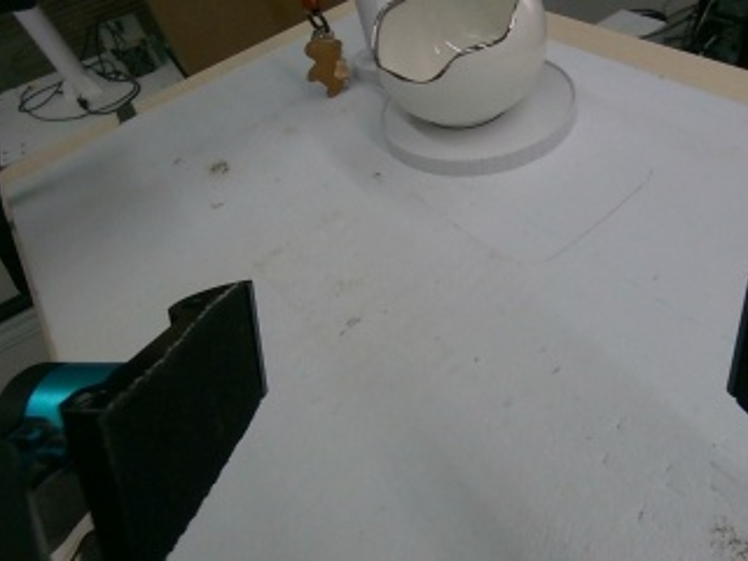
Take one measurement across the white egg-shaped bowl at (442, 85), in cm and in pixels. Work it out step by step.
Real span: about 12.8 cm
Edges: (377, 63), (543, 63)
Span in the image = 543 - 377 = 166 px
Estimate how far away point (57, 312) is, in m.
0.371
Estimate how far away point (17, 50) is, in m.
2.408
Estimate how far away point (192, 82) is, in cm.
58.7
